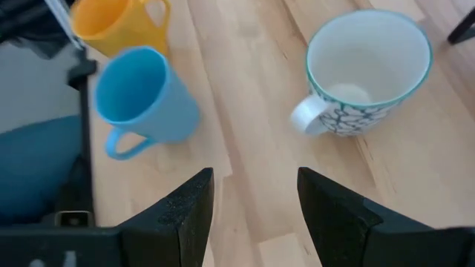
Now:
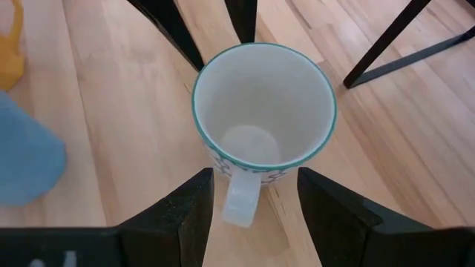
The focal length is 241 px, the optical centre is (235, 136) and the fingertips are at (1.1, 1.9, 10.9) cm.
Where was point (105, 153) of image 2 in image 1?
[224, 107]
